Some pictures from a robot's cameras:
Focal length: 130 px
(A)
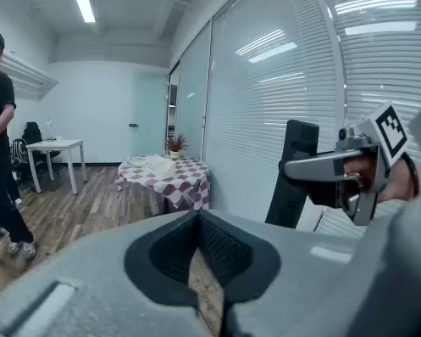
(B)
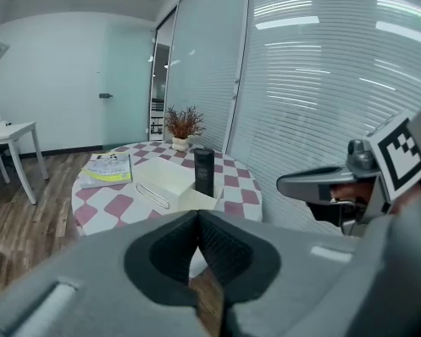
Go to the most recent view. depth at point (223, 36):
60.4 centimeters.
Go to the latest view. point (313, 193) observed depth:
13.2 centimeters.
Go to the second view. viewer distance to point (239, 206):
43.3 centimeters.
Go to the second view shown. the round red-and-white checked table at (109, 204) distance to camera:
31.4 centimeters.
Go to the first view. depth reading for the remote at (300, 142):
16.0 centimeters.
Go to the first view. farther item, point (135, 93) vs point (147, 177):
Point (135, 93).
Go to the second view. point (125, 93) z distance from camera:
172.7 centimeters.
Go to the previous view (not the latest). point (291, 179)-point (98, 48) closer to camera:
Point (291, 179).
